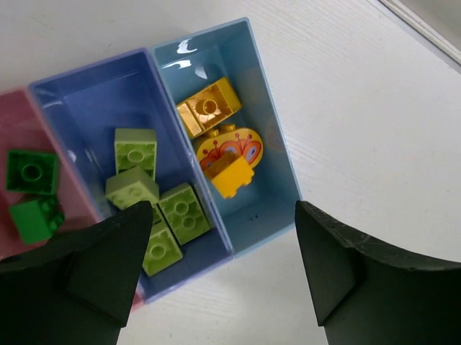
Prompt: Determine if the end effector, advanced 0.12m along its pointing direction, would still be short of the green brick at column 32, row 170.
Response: no

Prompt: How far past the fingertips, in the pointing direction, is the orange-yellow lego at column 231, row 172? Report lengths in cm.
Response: Close to 6.0cm.

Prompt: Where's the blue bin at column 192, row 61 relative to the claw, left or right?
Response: Pretty sure it's left.

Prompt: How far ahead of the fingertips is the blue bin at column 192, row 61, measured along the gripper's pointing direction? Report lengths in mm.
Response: Roughly 161mm.

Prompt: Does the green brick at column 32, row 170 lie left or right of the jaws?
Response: Left, judging by the image.

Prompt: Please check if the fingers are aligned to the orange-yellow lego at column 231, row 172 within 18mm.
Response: no

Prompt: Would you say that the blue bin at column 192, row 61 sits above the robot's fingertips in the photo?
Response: Yes.

